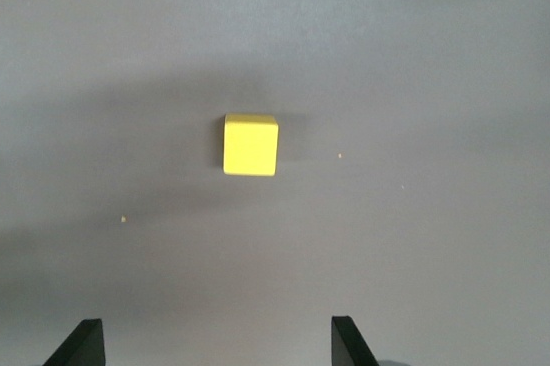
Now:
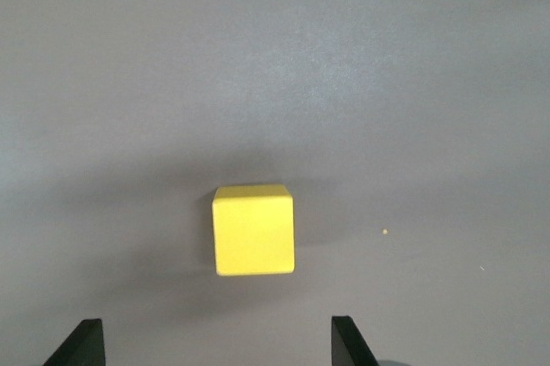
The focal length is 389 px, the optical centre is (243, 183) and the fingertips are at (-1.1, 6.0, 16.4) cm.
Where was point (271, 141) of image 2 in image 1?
[267, 78]
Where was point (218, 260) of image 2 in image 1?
[225, 163]
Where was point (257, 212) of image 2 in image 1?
[254, 133]
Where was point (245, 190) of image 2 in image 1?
[246, 117]
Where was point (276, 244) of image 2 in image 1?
[264, 157]
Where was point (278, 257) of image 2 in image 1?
[265, 165]
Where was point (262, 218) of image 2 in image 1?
[257, 137]
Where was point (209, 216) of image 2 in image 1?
[217, 134]
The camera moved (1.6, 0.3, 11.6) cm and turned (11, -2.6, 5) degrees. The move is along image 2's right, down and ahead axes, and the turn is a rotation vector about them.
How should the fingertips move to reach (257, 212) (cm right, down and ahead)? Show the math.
Same point in image 1: (254, 133)
Lens distortion: small
With the camera's turn undone = (254, 133) rotated by (-11, 2.6, -5) degrees = (270, 206)
Disparity in x = 270 - 257 = 13 px
Pixels from centre = 270 - 243 = 27 px
Depth = (focal length × move right - pixels from centre × move ahead) / disparity = (389 × 1.6 - 27 × 11.6) / 13 = (622.4 - 313.2) / 13 = 309.2 / 13 = 23.8 cm
Right of the camera = (x - centre x) × depth / focal length = (257 - 243) × 23.8 / 389 = 0.9 cm
Down from the camera = (y - centre y) × depth / focal length = (212 - 183) × 23.8 / 389 = 1.8 cm
From the fingertips = (right, down, depth) - fingertips = (0.9, 1.8, 23.8) - (-1.1, 6.0, 16.4) = (2.0, -4.2, 7.4) cm
Would closing now pinch that exact spot? no
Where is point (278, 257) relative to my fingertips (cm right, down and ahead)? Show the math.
Same point in image 1: (265, 165)
Lens distortion: small
With the camera's turn undone = (265, 165) rotated by (-11, 2.6, -5) degrees = (285, 237)
Disparity in y = 237 - 257 = -20 px
Pixels from centre = 237 - 183 = 54 px
Depth = (focal length × move down - pixels from centre × move ahead) / disparity = (389 × 0.3 - 54 × 11.6) / (-20) = (116.7 - 626.4) / (-20) = -509.7 / (-20) = 25.5 cm
Right of the camera = (x - centre x) × depth / focal length = (278 - 243) × 25.5 / 389 = 2.3 cm
Down from the camera = (y - centre y) × depth / focal length = (257 - 183) × 25.5 / 389 = 4.9 cm
From the fingertips = (right, down, depth) - fingertips = (2.3, 4.9, 25.5) - (-1.1, 6.0, 16.4) = (3.4, -1.1, 9.1) cm
Would closing now pinch that exact spot? no
